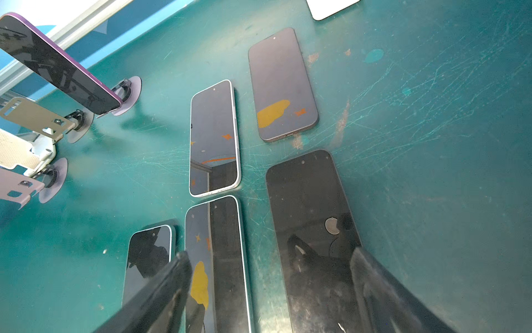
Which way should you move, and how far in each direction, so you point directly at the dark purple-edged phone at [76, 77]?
11.6 inches left, 2.2 inches up.
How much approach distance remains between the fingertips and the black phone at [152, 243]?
3.8 inches.
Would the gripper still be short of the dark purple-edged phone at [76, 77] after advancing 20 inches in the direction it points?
No.
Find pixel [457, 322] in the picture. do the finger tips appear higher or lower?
Higher.
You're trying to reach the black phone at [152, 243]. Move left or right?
Left.
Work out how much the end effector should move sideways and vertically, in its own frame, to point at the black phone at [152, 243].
5.4 inches left, 4.2 inches down.
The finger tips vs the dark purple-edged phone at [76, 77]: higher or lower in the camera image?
Lower.
